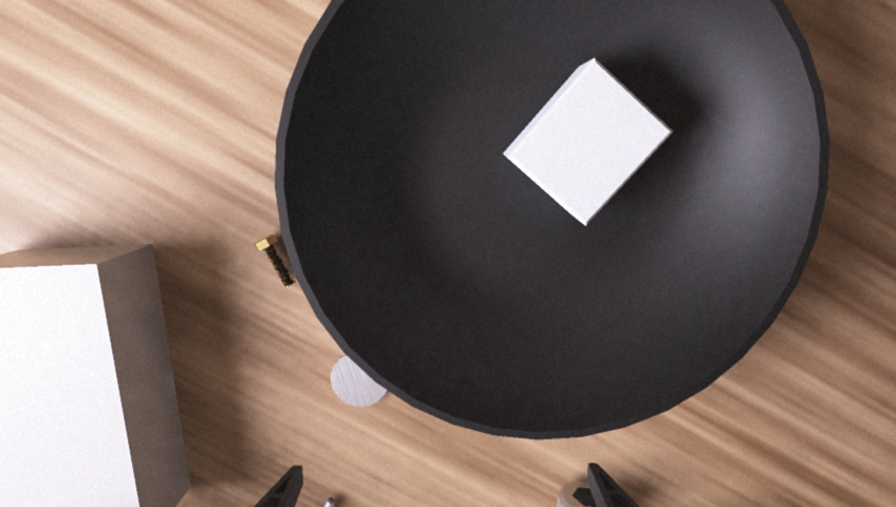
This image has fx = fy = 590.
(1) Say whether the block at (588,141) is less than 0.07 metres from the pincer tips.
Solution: No.
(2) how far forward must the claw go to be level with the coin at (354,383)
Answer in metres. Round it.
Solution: About 0.07 metres.
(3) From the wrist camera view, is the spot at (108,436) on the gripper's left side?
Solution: Yes.
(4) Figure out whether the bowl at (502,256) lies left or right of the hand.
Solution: Right.
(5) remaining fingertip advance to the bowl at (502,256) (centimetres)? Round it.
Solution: About 6 centimetres.
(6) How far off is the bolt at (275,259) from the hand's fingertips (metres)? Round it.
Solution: About 0.10 metres.
